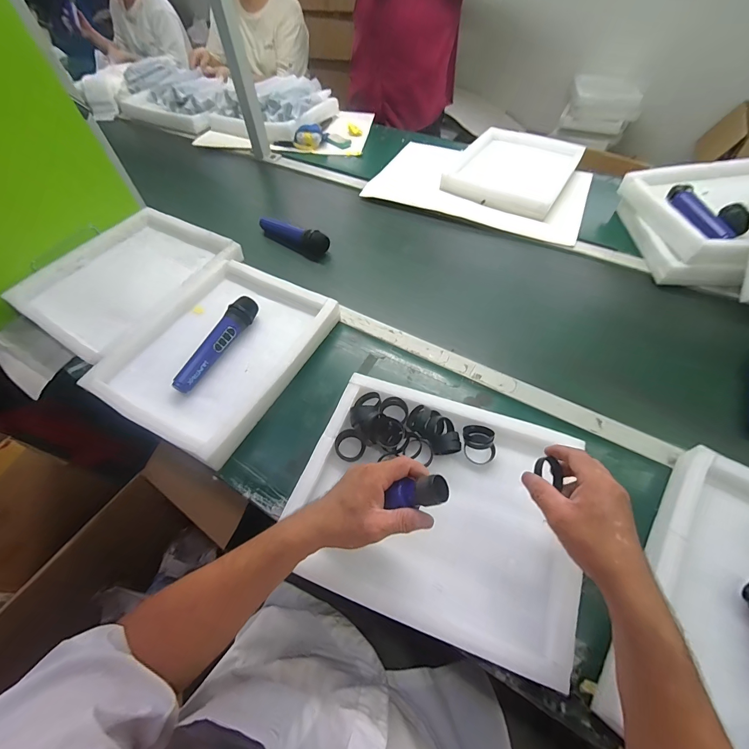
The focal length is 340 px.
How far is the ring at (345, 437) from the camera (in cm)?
49.6
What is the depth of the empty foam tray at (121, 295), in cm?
71.8
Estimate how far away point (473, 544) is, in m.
0.432
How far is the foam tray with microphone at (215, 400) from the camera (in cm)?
61.7
